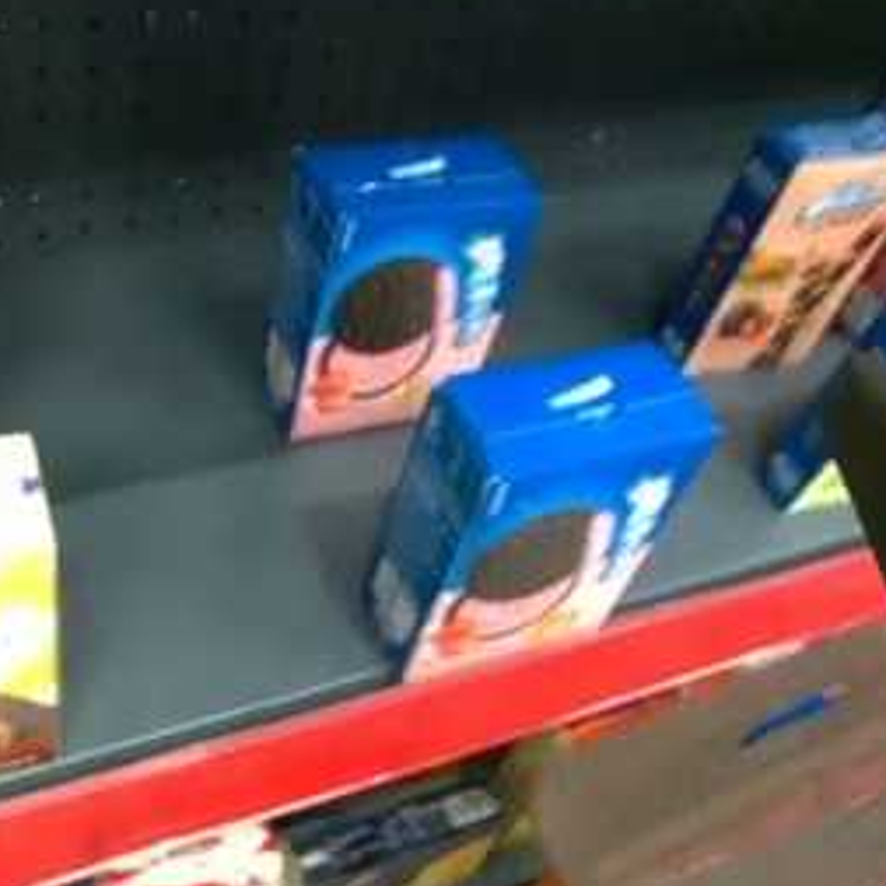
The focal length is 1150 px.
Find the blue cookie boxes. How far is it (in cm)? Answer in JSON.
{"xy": [534, 502], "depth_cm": 41.6}
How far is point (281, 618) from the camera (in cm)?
51.6
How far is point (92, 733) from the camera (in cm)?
46.0
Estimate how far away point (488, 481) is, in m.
0.401
